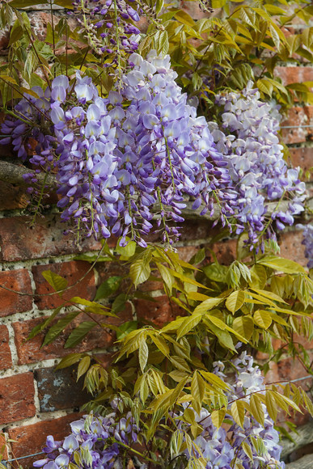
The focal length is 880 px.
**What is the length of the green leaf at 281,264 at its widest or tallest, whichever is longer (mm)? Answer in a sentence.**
The object referred to as the green leaf at 281,264 is roughly 102 mm long.

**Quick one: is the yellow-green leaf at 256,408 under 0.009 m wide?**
nope

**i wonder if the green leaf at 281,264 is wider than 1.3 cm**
yep

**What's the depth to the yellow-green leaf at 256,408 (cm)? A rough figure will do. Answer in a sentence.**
The z-distance from the camera to the yellow-green leaf at 256,408 is 159 cm.

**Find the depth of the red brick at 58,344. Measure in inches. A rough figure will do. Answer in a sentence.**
The z-distance from the camera to the red brick at 58,344 is 70 in.

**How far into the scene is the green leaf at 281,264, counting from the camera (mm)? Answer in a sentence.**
The camera sees the green leaf at 281,264 at a depth of 1886 mm.

